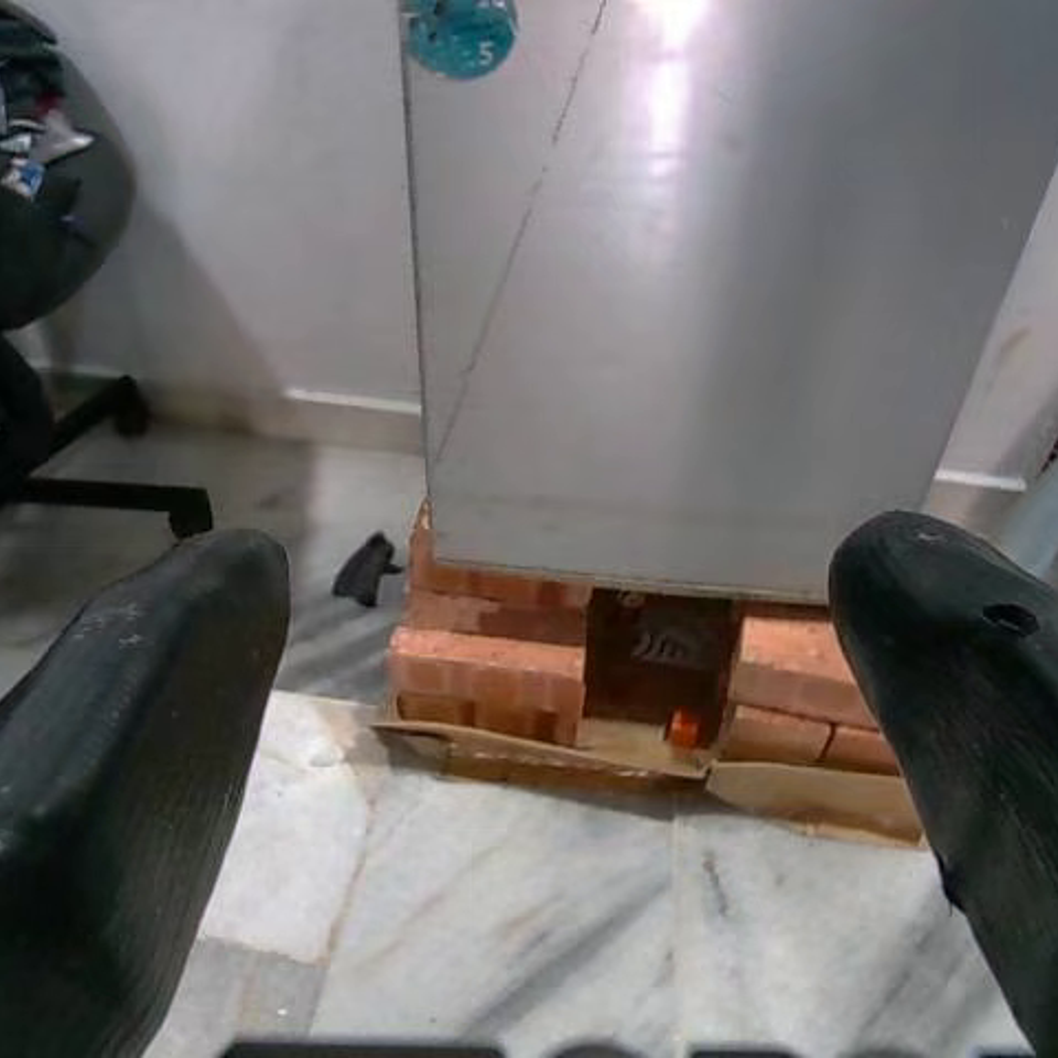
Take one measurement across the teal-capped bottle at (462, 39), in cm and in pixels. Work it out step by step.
Real span ≈ 7.3 cm
Opposite edges: (406, 39), (514, 39)
Span in the image = 514 - 406 = 108 px
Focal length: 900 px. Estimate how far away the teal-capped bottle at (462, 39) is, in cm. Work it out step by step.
Distance from the camera = focal length * real span / span in the image = 900 * 7.3 / 108 = 60.8 cm
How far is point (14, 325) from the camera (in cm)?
88.7
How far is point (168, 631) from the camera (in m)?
0.073
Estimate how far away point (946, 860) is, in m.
0.082
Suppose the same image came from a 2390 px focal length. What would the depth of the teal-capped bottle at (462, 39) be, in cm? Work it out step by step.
Distance from the camera = focal length * real span / span in the image = 2390 * 7.3 / 108 = 161.5 cm
